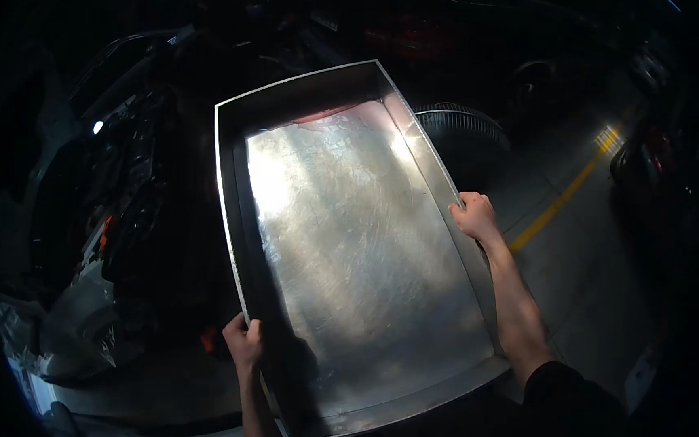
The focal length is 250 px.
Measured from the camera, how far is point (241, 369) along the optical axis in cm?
34.5

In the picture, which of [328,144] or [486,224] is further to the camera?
[328,144]

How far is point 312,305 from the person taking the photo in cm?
50.1

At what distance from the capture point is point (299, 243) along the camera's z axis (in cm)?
54.7

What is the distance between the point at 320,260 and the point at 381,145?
32.1cm

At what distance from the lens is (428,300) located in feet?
1.59

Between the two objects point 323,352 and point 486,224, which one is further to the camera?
point 323,352

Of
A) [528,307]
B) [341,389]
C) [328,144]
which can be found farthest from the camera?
[328,144]

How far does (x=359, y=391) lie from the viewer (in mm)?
425

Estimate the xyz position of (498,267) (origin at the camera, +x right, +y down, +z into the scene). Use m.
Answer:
(0.248, 0.085, 0.358)

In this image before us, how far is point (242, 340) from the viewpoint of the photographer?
0.36m

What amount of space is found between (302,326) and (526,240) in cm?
156.1

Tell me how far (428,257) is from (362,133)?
0.35 m

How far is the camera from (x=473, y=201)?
15.94 inches

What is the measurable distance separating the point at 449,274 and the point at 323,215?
307mm

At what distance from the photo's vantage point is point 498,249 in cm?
35.8

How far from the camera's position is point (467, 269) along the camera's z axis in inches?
19.16

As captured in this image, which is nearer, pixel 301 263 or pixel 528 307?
pixel 528 307

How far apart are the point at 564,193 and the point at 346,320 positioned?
6.897 feet

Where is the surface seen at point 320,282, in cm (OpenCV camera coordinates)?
(-6.1, 13.7, 51.7)

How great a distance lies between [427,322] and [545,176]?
175.3 cm

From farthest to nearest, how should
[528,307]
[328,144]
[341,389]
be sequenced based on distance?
[328,144] > [341,389] > [528,307]

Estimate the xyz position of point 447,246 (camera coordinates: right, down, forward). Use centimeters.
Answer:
(21.5, 6.2, 51.8)
